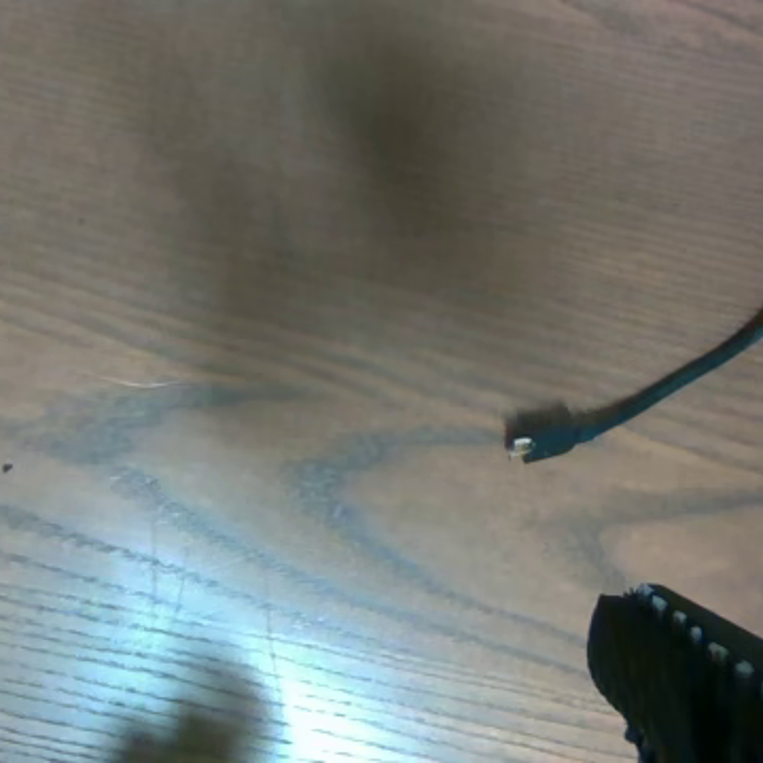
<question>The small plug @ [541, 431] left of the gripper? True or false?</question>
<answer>false</answer>
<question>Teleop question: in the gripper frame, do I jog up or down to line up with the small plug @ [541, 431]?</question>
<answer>down</answer>
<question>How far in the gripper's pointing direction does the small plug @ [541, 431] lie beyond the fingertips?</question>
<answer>0.174 m</answer>
